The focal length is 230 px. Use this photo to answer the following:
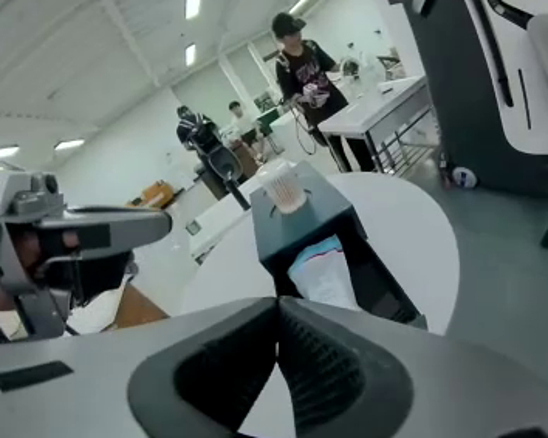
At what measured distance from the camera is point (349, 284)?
0.910 ft

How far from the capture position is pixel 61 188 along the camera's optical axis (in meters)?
4.578

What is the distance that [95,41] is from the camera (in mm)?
2091

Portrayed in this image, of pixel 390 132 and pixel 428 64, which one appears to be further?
pixel 390 132

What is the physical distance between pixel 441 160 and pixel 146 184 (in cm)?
583.3

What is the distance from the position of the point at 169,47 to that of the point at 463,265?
17.823ft

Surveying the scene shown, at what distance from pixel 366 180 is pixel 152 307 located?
4.925 ft

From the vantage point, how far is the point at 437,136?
65.19 inches

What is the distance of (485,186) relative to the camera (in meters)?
0.967

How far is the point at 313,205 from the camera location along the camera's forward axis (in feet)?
1.186

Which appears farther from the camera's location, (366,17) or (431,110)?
(366,17)

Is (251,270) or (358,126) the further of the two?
(358,126)

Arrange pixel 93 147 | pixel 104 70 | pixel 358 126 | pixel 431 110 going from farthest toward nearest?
pixel 93 147 > pixel 104 70 > pixel 431 110 > pixel 358 126

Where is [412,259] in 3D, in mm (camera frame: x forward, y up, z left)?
(283, -57, -180)

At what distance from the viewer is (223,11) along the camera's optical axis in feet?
11.664

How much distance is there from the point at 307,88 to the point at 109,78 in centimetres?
381.8

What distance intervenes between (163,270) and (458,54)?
11.127 ft

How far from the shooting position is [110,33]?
215.2cm

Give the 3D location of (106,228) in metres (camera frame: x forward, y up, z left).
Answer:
(0.164, -0.011, 0.131)

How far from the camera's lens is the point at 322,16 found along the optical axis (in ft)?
18.855

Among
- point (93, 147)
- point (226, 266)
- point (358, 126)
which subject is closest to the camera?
point (226, 266)

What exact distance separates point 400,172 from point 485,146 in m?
0.753

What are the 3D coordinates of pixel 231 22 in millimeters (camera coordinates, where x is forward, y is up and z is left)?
(3952, 4196, 963)
